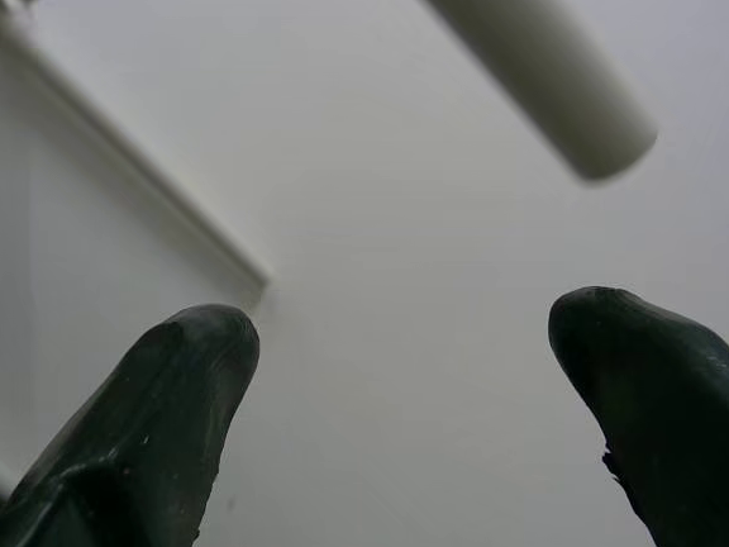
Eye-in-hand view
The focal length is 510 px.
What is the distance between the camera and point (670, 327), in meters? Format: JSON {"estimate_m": 0.075}
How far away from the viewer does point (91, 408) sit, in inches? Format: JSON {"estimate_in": 2.5}
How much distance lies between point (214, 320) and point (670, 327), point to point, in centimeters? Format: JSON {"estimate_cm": 6.9}
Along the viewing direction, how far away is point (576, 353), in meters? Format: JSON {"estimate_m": 0.097}
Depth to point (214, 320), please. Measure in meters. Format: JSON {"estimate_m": 0.083}
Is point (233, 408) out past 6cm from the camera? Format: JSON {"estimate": true}
